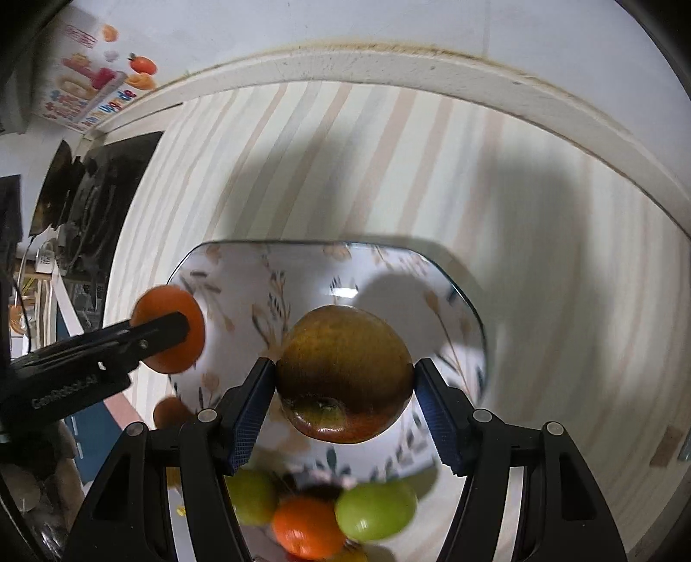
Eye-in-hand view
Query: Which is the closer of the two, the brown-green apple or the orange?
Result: The brown-green apple
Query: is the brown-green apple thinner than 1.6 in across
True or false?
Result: False
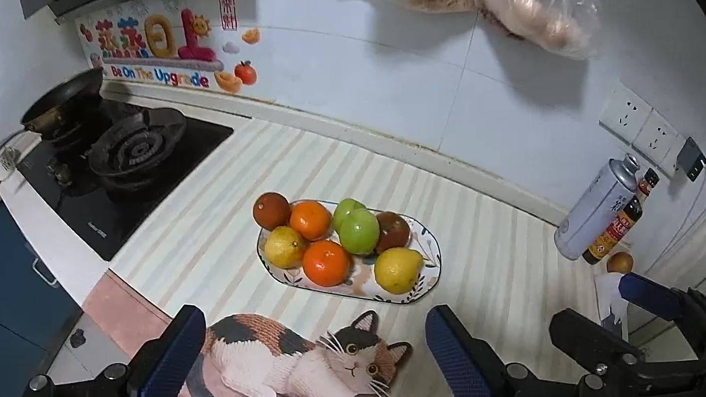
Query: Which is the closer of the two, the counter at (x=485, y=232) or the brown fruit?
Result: The brown fruit
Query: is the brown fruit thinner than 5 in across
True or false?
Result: True
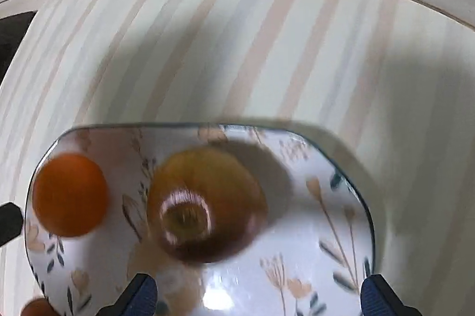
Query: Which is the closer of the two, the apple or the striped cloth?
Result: The apple
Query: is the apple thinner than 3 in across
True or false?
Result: True
